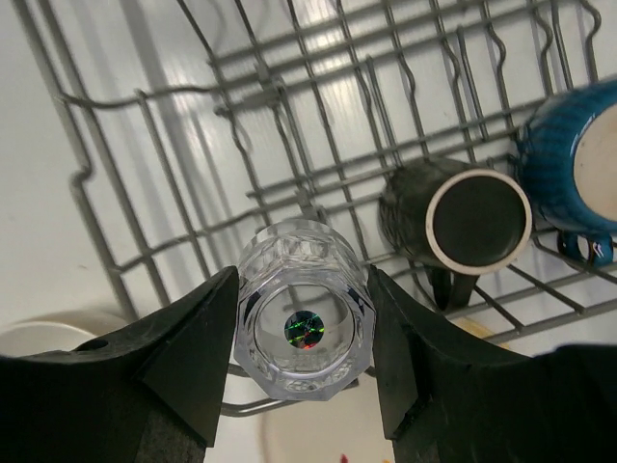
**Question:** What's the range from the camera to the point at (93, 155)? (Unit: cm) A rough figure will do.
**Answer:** about 26 cm

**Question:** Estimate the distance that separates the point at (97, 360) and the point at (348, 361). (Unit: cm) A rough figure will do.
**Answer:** about 9 cm

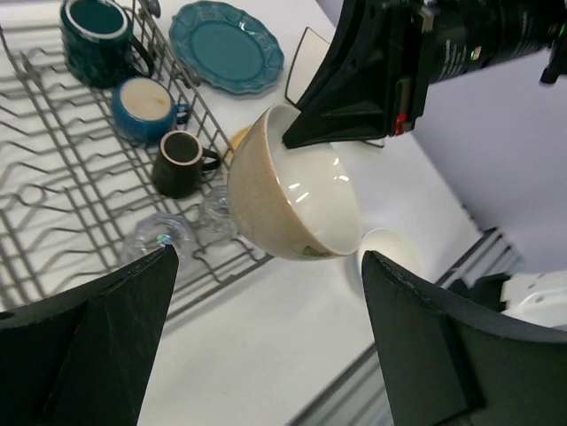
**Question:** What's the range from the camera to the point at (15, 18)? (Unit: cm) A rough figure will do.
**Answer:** about 49 cm

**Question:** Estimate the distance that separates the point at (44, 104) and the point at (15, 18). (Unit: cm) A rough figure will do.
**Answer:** about 14 cm

